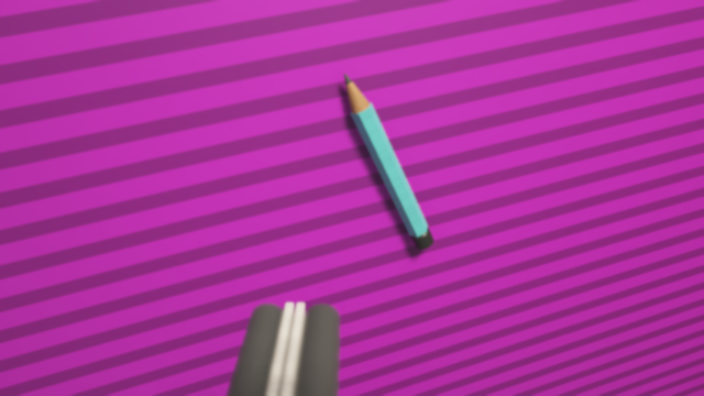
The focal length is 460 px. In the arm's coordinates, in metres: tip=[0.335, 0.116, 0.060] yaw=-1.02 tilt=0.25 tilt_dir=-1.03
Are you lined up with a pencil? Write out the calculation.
Pencil: at (388, 166)
Going straight down, the gripper lands at: (258, 160)
Gap right in the picture ~ 0.052 m
Gap up in the picture ~ -0.003 m
Picture right, in the arm's axes = (cos(yaw), sin(yaw)) = (cos(-1.02), sin(-1.02)) = (0.523, -0.852)
Picture up, in the arm's axes = (-sin(yaw), cos(yaw)) = (0.852, 0.523)
Move = gap right * picture right + gap up * picture up = 0.052 * (0.523, -0.852) + (-0.003) * (0.852, 0.523) = (0.025, -0.046) m
Goal = tip + move = (0.335, 0.116) + (0.025, -0.046) = (0.360, 0.070) m
Length of the move = sqrt(0.025**2 + (-0.046)**2) = 0.052 m
Lined up (within 0.02 m)? 0.052 >= 0.02, so no
